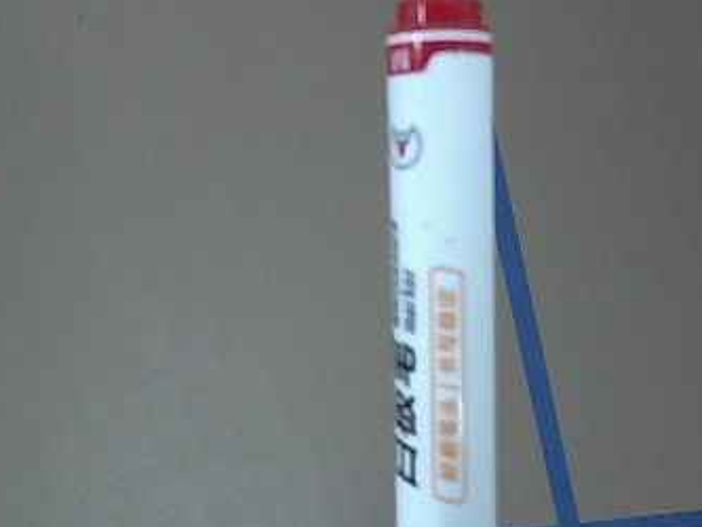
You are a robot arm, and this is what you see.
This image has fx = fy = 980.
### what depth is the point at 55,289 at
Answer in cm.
49.7 centimeters

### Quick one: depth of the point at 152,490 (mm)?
519 millimeters

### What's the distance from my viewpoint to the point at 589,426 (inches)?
18.1 inches

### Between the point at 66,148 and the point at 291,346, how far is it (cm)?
14.5 centimeters

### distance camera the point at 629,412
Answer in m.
0.452 meters

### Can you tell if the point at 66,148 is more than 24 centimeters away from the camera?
yes

